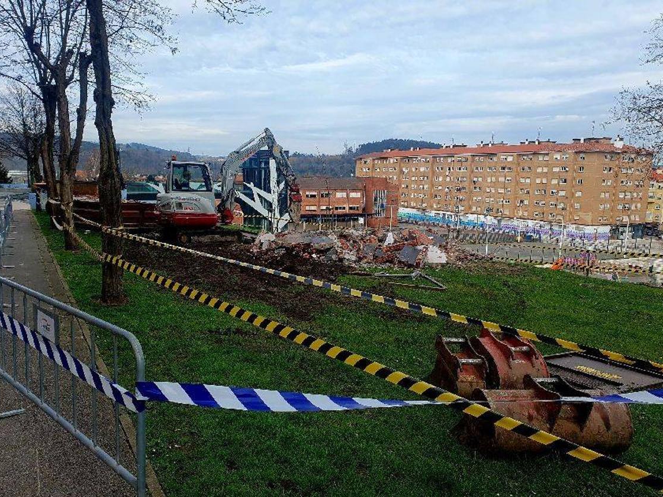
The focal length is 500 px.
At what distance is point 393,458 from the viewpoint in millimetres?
4314

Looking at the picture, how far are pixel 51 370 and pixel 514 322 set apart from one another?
7.61 m

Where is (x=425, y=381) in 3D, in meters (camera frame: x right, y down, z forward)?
(1.12, 1.57, 5.92)

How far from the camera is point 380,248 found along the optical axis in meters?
16.4

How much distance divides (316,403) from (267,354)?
11.8 feet

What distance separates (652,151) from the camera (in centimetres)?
1516

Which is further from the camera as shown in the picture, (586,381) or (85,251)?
(85,251)

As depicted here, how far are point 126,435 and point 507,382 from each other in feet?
11.6

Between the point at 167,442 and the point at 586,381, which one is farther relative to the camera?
the point at 586,381

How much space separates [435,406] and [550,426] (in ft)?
4.51

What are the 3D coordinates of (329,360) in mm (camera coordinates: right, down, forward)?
(-29, 1467, 6555)

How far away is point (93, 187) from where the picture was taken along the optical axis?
22.9m

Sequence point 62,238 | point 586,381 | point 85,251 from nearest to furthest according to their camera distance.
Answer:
point 586,381
point 85,251
point 62,238

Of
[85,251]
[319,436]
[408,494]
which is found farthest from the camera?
[85,251]

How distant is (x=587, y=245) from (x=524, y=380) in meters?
72.7

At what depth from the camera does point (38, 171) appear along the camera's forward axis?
41622 millimetres

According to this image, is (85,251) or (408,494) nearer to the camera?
(408,494)

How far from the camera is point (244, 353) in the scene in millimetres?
6680

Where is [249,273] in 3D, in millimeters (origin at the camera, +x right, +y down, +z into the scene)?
(-2027, 622, 12288)

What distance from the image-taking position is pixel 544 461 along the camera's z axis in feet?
14.3

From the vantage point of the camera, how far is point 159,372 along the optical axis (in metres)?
5.83

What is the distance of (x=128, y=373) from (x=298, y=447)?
2470 mm

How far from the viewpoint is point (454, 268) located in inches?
579
